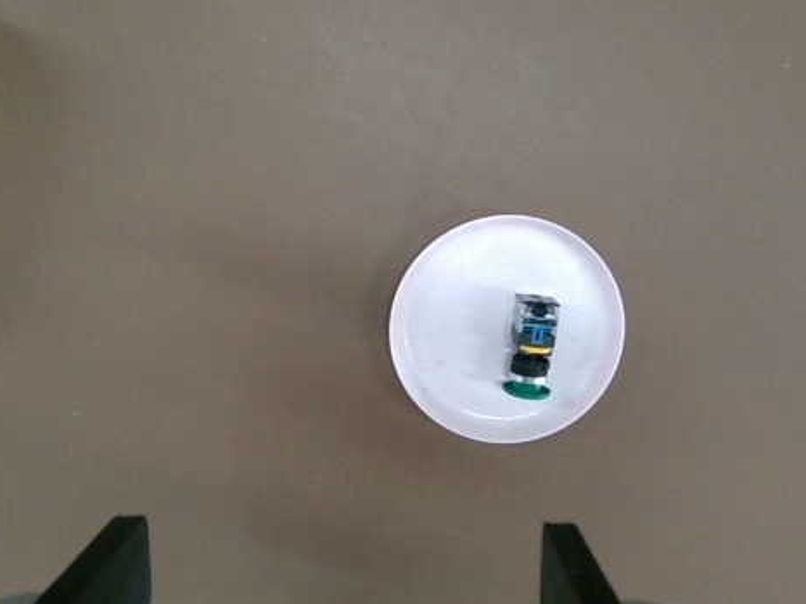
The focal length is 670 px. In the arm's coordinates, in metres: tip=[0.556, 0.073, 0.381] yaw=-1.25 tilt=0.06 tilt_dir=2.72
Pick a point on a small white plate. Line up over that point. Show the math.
Small white plate: at (454, 298)
Where the gripper would land: (394, 293)
Error right in the picture ≈ 0.048 m
Error up in the picture ≈ -0.004 m
Picture right, in the arm's axes = (cos(yaw), sin(yaw)) = (cos(-1.25), sin(-1.25)) = (0.315, -0.949)
Picture up, in the arm's axes = (-sin(yaw), cos(yaw)) = (0.949, 0.315)
Move = error right · picture right + error up · picture up = 0.048 · (0.315, -0.949) + (-0.004) · (0.949, 0.315) = (0.011, -0.047) m
Target = tip + move = (0.556, 0.073) + (0.011, -0.047) = (0.567, 0.026) m
Length of the move = √(0.011² + (-0.047)²) = 0.048 m
Lined up already (within 0.02 m)? 0.048 ≥ 0.02, so no
